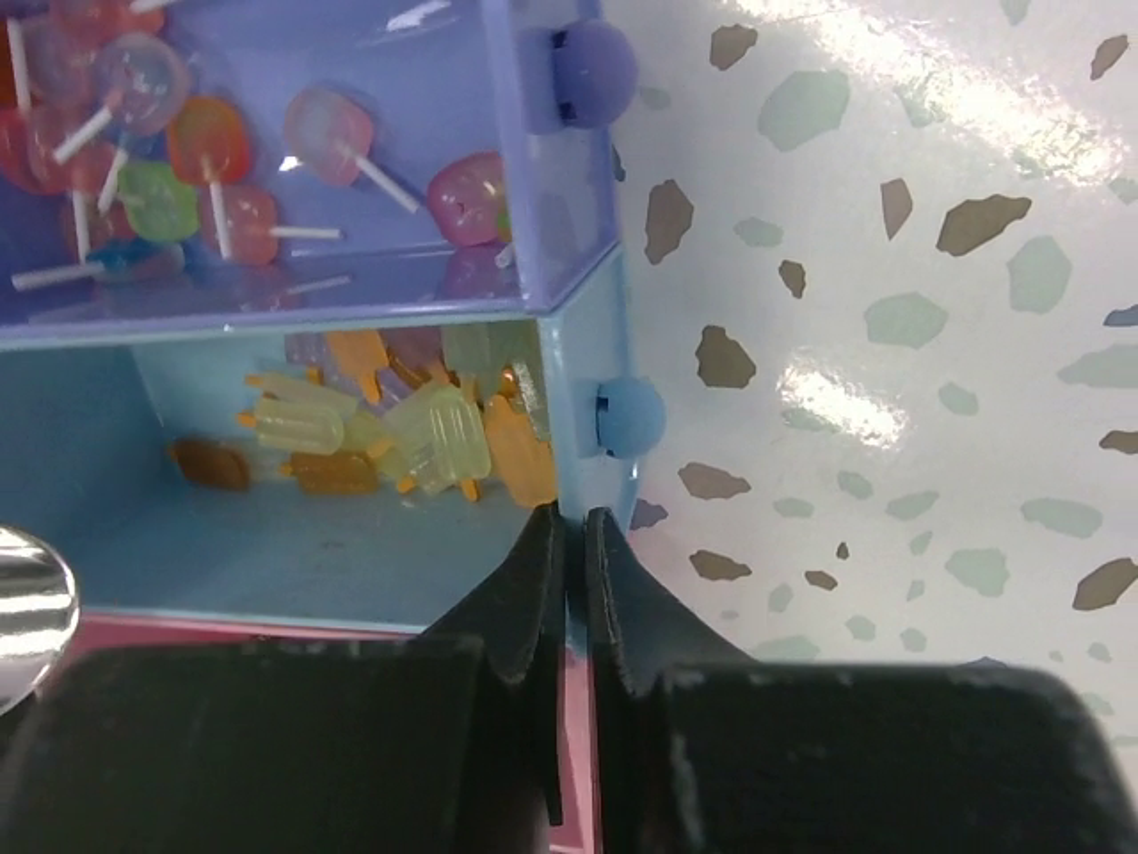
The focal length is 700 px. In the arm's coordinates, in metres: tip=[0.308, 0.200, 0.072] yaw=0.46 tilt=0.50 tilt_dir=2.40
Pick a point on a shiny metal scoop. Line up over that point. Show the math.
Shiny metal scoop: at (38, 582)
Going straight down, the gripper lands at: (592, 483)
Gap right in the image ≈ -0.116 m
Gap up in the image ≈ -0.013 m
Image right, in the arm's axes = (cos(yaw), sin(yaw)) = (cos(0.46), sin(0.46)) = (0.896, 0.444)
Image up, in the arm's axes = (-sin(yaw), cos(yaw)) = (-0.444, 0.896)
Move = gap right × image right + gap up × image up = -0.116 × (0.896, 0.444) + (-0.013) × (-0.444, 0.896) = (-0.098, -0.063) m
New position = tip + move = (0.308, 0.200) + (-0.098, -0.063) = (0.210, 0.137) m
Length of the move = √((-0.098)² + (-0.063)²) = 0.117 m
Lined up before the move (within 0.02 m)? 0.117 ≥ 0.02, so no
